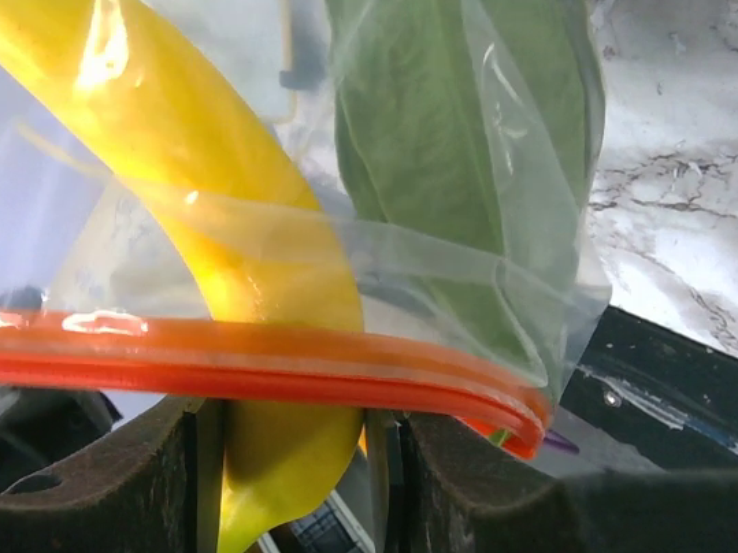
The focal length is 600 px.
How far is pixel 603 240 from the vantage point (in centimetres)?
31.6

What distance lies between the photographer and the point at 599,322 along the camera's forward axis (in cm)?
36.0

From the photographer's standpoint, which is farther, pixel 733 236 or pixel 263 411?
pixel 733 236

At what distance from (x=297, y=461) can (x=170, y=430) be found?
0.043m

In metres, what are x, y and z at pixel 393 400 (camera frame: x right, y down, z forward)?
(0.004, 0.023, 0.108)

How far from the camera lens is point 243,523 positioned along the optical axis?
5.25 inches

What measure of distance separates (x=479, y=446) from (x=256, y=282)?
0.054 metres

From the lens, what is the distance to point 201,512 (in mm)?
98

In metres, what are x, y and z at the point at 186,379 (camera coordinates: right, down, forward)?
(-0.032, 0.018, 0.102)

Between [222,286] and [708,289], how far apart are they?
0.794 feet

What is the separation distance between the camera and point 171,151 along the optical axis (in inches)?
4.23

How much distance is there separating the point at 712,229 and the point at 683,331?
0.070m

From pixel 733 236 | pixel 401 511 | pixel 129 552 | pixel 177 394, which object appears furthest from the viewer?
pixel 733 236

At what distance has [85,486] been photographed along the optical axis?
68 millimetres

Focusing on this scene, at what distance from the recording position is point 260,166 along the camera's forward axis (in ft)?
0.373

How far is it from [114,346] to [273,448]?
0.043 meters

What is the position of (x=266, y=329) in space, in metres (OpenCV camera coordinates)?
(-0.021, 0.011, 0.118)

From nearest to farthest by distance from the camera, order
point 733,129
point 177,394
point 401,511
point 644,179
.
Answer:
point 401,511 → point 177,394 → point 733,129 → point 644,179

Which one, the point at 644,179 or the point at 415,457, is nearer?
the point at 415,457

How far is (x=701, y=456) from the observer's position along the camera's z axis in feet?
1.129

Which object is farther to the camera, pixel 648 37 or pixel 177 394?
pixel 648 37

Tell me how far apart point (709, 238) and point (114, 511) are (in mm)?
266

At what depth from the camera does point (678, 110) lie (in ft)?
0.779
